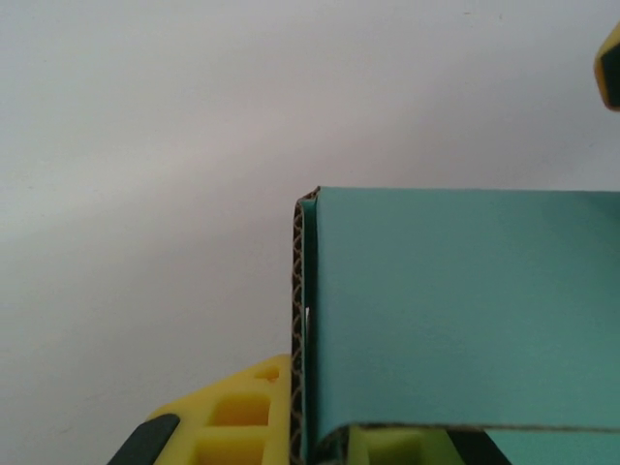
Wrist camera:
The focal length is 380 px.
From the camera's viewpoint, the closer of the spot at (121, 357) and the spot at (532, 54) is the spot at (121, 357).
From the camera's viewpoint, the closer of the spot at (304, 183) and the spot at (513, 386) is the spot at (513, 386).
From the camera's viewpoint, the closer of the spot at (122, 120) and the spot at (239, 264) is the spot at (239, 264).
